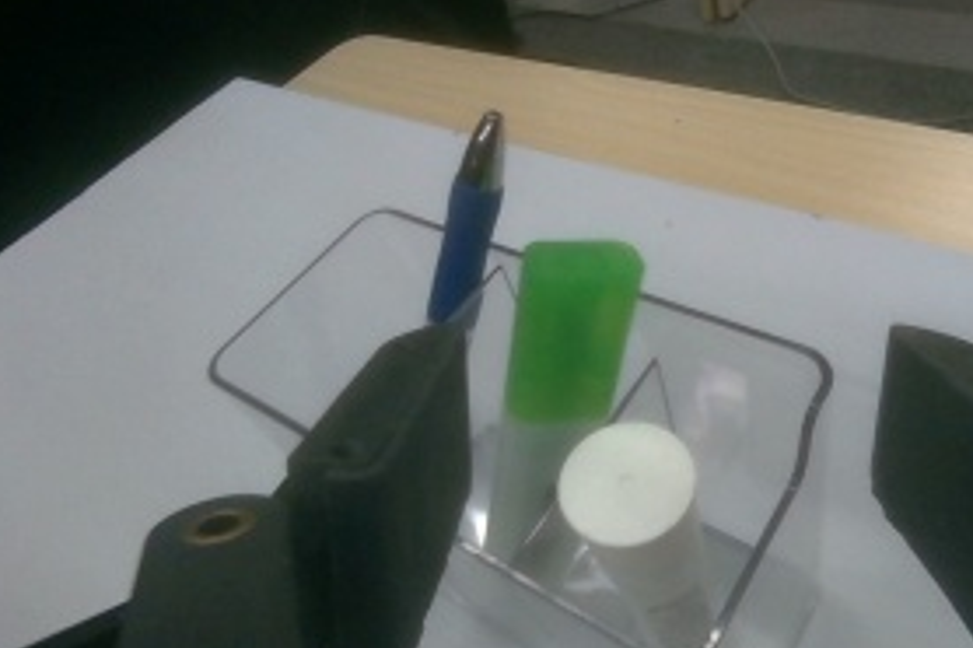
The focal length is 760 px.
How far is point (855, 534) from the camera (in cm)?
22.4
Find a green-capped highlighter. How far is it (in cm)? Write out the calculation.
Pixel: (582, 274)
Edge pixels: (549, 509), (586, 241)
Apparent size = √((586 − 549)² + (509 − 241)²) = 271 px
Real size ≈ 5.5 cm
Depth = focal length × real size ÷ apparent size = 760 × 5.5 ÷ 271 = 15.4 cm
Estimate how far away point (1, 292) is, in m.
0.389
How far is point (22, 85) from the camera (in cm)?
73.4
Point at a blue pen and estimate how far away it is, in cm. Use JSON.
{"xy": [474, 204], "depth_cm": 16.6}
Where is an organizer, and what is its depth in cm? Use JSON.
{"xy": [733, 387], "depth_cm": 16.3}
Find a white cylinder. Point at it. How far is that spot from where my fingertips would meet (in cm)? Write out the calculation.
Where the fingertips would meet: at (664, 370), depth ≈ 11.2 cm
White cylinder: at (628, 478), depth ≈ 14.7 cm
Forward = object depth − fingertip depth = 14.7 − 11.2 = 3.5 cm
Right of the fingertips ≈ -0.4 cm
Down from the fingertips ≈ 2.3 cm
Total distance = √(forward² + right² + down²) = √(3.5² + (-0.4)² + 2.3²) = 4.2 cm
